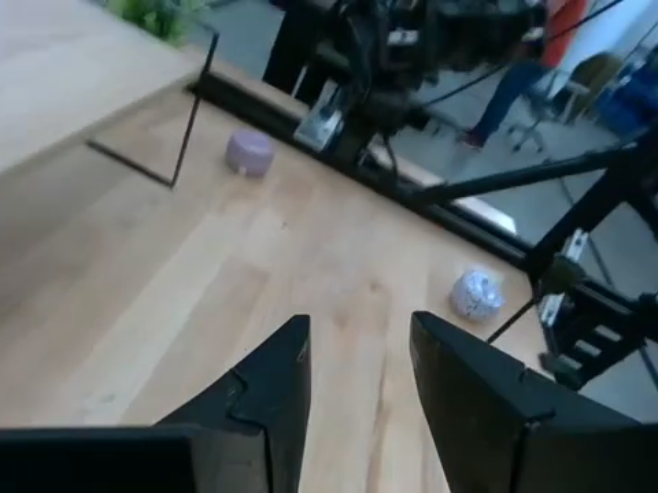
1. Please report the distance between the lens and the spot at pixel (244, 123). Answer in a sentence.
Relative to the camera, the spot at pixel (244, 123) sits at a depth of 27.5 inches.
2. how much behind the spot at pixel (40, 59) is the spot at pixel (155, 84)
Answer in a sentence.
The front-to-back separation from the spot at pixel (40, 59) back to the spot at pixel (155, 84) is 1.9 inches.
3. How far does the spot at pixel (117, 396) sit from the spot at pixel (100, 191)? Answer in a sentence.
The spot at pixel (117, 396) lies at a distance from the spot at pixel (100, 191) of about 9.1 inches.
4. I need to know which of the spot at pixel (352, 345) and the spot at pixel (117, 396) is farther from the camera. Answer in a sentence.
Out of the spot at pixel (352, 345) and the spot at pixel (117, 396), the one further from the camera is the spot at pixel (352, 345).
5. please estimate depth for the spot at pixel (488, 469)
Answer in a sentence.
The range from the camera to the spot at pixel (488, 469) is 2.7 inches.
